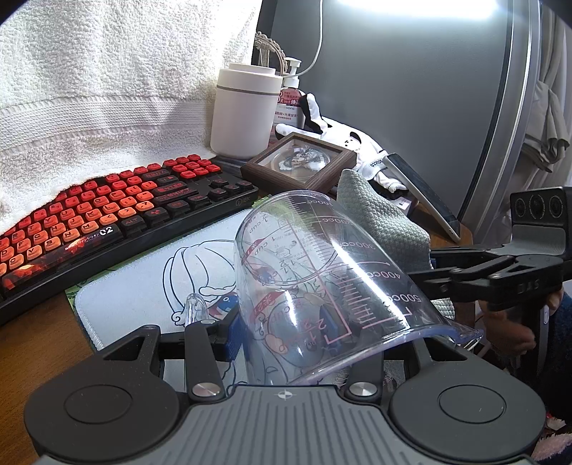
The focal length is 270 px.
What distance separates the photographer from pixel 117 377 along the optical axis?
0.056 m

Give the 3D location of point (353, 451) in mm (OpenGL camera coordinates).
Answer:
(13, -42, -39)

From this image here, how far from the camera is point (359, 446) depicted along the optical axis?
41 mm

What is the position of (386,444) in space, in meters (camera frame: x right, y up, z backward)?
(0.020, -0.042, -0.040)

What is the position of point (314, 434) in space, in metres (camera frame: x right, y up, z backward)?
(0.006, -0.041, -0.045)

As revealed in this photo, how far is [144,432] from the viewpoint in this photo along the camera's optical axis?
40 millimetres

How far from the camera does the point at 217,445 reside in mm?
41

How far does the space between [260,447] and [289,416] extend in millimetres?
12

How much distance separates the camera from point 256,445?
0.042 m

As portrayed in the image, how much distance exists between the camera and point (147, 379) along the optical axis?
0.193 ft

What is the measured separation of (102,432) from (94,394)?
14 millimetres

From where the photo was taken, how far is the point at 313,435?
4.5 cm

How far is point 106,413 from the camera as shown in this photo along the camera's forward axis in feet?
0.137

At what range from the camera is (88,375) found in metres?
0.053
